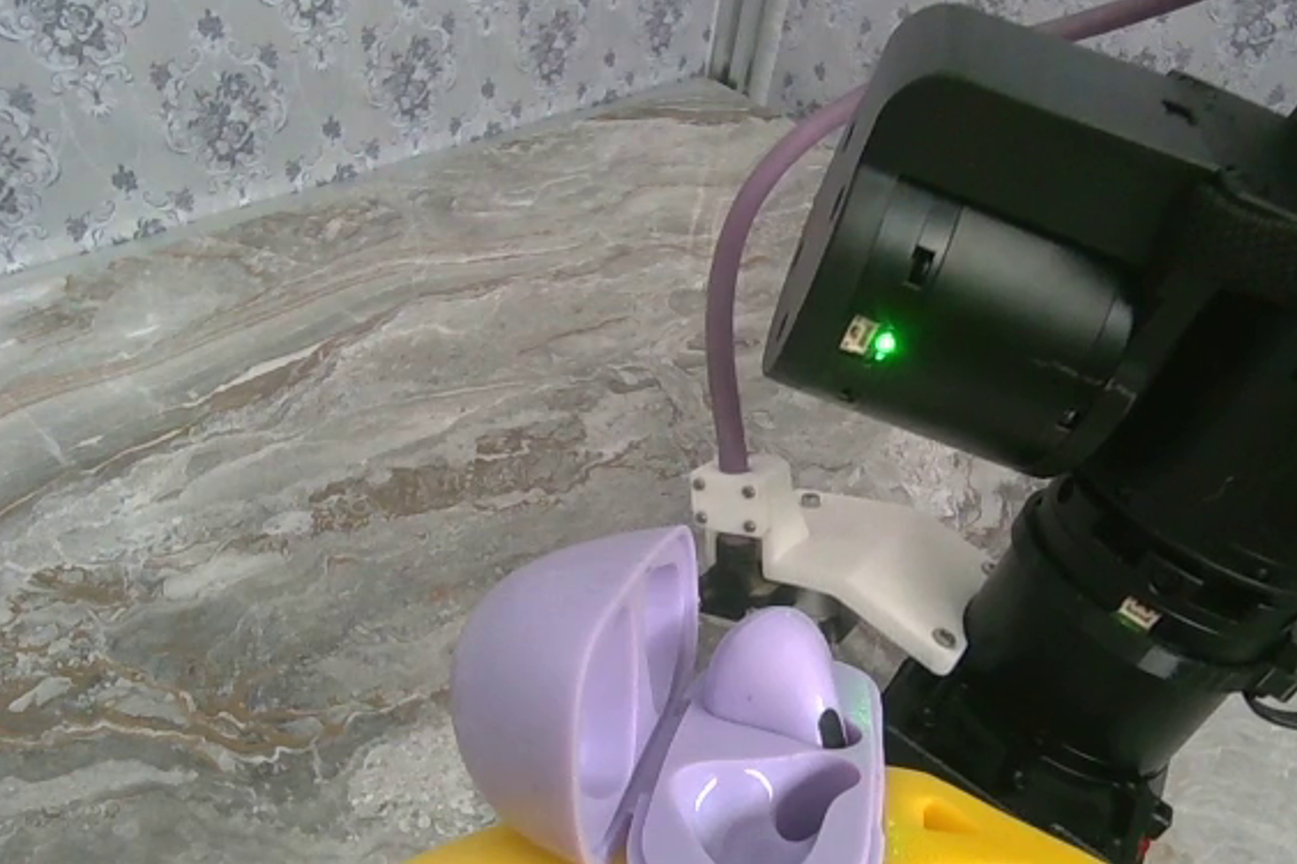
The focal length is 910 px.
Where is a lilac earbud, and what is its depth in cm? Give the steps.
Location: (765, 680)
Edge pixels: (716, 652), (836, 687)
Apparent size = √((836 - 716)² + (687 - 652)²) = 125 px
Real size ≈ 1.2 cm
Distance from the camera = focal length · real size / apparent size = 910 · 1.2 / 125 = 8.7 cm
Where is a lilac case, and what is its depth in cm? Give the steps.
Location: (715, 830)
Edge pixels: (478, 787), (883, 787)
Apparent size = 883 - 478 = 405 px
Real size ≈ 3.4 cm
Distance from the camera = focal length · real size / apparent size = 910 · 3.4 / 405 = 7.6 cm
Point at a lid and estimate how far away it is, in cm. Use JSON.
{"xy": [577, 650], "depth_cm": 6.7}
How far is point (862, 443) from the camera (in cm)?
44.1
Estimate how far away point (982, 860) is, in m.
0.07
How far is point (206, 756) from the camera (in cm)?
27.8
